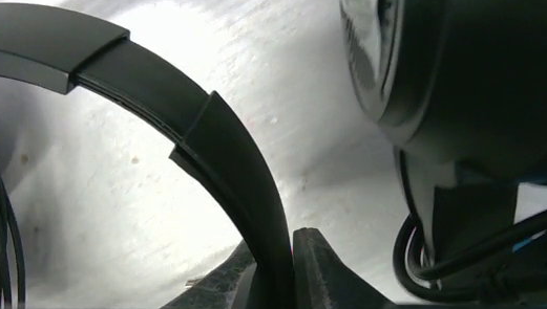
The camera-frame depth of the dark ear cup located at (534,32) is 5.7 centimetres.
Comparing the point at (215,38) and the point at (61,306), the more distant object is the point at (61,306).
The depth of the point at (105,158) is 17.2 centimetres.
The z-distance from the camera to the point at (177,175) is 17.3 centimetres.
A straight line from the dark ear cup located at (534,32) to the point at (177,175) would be 13.6 centimetres long.
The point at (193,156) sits 8.4 centimetres from the camera.
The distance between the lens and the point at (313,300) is 8.4 centimetres.
